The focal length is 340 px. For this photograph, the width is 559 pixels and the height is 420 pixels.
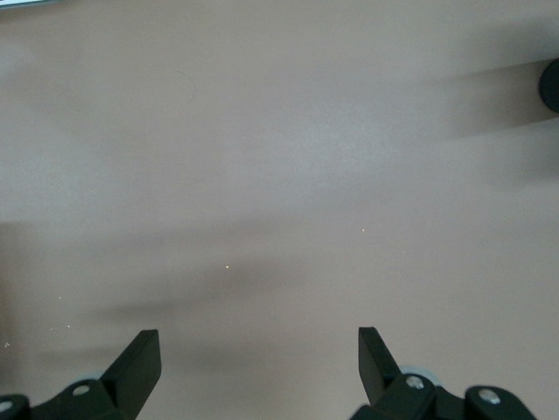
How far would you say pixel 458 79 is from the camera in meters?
0.563

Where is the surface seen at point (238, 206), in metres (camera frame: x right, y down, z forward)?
(-0.075, -0.008, 0.591)

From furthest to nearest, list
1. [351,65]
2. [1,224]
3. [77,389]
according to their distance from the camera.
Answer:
[1,224]
[351,65]
[77,389]

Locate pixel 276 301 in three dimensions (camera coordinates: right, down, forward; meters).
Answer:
(-0.009, 0.161, 0.605)

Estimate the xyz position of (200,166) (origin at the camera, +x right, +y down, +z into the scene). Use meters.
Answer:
(-0.141, -0.077, 0.586)

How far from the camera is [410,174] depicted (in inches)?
22.81

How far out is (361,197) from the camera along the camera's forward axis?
0.585m

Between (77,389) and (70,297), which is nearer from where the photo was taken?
(77,389)

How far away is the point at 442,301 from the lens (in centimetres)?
59.8

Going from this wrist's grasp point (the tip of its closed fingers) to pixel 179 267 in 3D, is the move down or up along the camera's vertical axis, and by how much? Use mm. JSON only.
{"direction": "down", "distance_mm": 40}

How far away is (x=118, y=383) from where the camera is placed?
11.4cm

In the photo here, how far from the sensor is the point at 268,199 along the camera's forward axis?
23.18 inches

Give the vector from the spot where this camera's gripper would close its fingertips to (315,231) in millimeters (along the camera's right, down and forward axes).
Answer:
(70, -25, 428)

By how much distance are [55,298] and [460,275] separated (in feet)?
2.400

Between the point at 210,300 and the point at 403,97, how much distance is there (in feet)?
1.596

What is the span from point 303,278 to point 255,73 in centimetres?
36.2

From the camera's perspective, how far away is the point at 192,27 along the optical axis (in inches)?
22.22

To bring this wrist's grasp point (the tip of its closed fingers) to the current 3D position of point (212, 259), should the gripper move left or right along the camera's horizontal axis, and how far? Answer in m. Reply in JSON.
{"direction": "left", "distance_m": 0.112}

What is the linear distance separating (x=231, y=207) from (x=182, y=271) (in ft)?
0.476

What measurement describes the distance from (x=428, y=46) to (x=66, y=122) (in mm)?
631

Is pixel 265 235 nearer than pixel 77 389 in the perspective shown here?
No

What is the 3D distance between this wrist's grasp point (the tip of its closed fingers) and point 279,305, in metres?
0.455

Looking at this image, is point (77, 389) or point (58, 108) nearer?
point (77, 389)

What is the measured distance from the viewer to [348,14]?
0.557m

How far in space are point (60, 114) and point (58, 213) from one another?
6.82 inches

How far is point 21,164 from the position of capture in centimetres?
59.1

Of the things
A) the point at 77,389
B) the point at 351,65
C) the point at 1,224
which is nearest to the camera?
the point at 77,389
